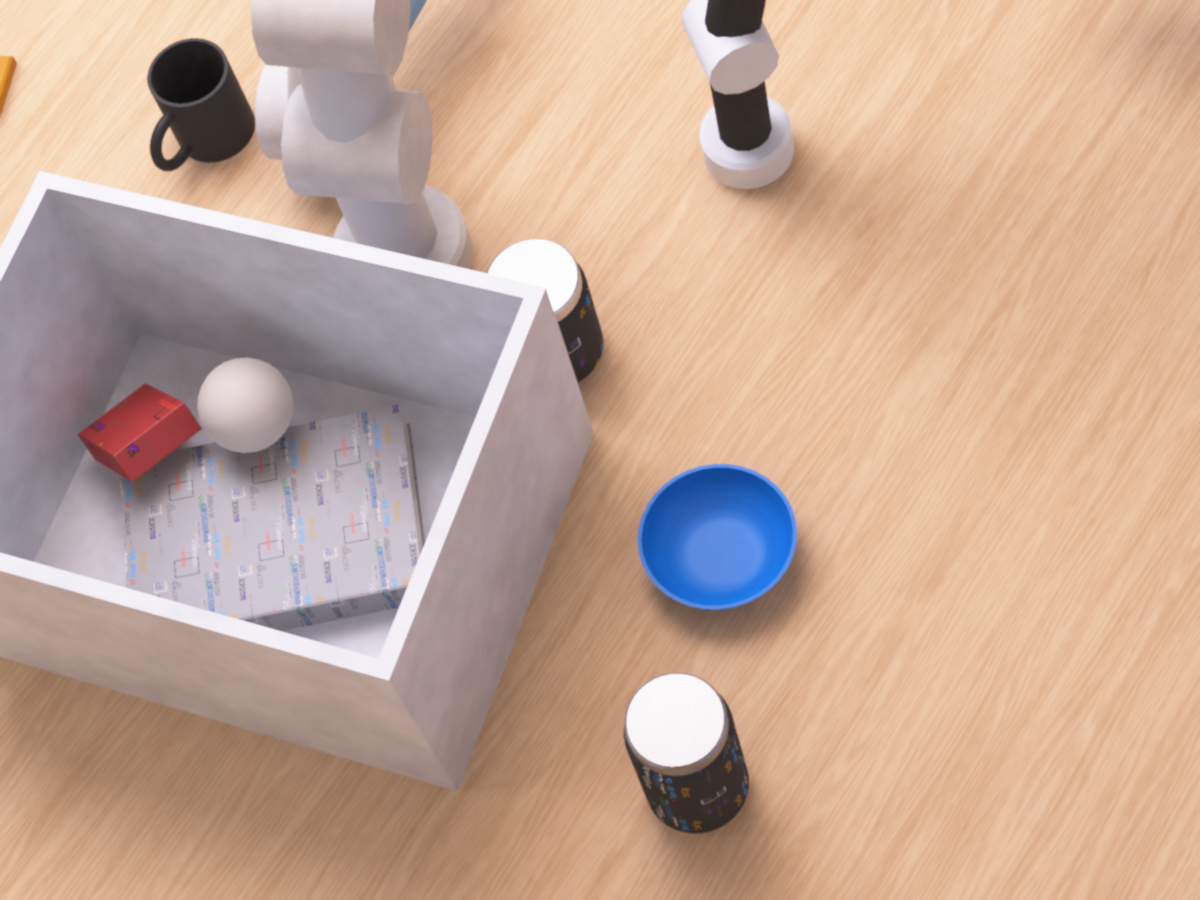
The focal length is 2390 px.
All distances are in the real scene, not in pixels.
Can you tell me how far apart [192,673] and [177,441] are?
216mm

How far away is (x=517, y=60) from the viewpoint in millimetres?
2004

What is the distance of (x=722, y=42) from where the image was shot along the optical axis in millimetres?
1760

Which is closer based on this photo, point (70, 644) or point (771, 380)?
point (70, 644)

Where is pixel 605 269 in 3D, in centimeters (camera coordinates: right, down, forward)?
(0.4, -14.4, 189.8)

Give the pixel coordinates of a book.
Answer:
[281, 524]

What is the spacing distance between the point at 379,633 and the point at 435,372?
0.659 ft

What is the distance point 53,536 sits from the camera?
1.859m

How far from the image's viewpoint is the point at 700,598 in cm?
174.4

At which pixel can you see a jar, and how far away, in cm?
(686, 753), 156.3 cm

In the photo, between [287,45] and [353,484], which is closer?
[287,45]

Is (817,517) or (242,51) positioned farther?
(242,51)

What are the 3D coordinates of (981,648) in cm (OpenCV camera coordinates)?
(27.3, 14.2, 170.8)

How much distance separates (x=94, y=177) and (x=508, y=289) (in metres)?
0.533

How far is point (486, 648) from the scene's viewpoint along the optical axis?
5.589 feet

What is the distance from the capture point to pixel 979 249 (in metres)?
1.856

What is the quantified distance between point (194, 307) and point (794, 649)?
1.753 ft

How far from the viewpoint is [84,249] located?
181.3cm

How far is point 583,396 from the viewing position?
6.066 feet
